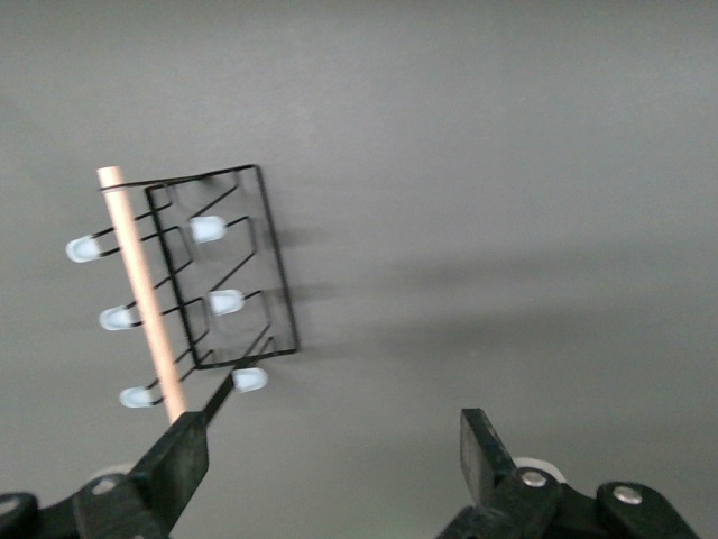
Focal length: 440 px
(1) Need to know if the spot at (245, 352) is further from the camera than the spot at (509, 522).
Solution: Yes.
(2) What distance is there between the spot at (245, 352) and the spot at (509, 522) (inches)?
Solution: About 19.0 inches, straight-line.
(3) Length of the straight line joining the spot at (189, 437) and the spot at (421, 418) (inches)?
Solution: Best guess: 17.6 inches.
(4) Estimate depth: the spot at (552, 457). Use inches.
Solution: About 21.7 inches from the camera.
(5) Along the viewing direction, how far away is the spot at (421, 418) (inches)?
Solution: It's roughly 21.4 inches from the lens.
